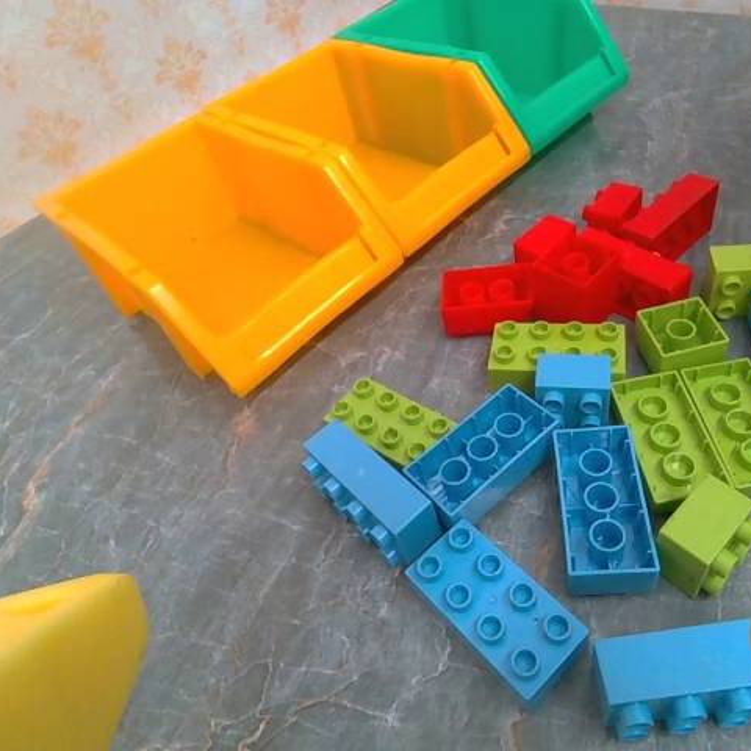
[request] From the camera's viewpoint, would 'go right of the lime green lego at <740, 269>' be a good hint for finding the blue brick at <498, 609>? Answer in JSON.
[reply] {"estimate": "no"}
[request] Which side of the blue lego at <612, 559> needs a block so the blue brick at <498, 609> can't slide sideways into it, right or left, from the camera's view? Answer in JSON.
[reply] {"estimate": "left"}
[request] To guard the blue lego at <612, 559> against a sideways collision with the lime green lego at <740, 269>, on which side of the blue lego at <612, 559> should a bumper go, left or right? Answer in JSON.
[reply] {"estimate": "right"}
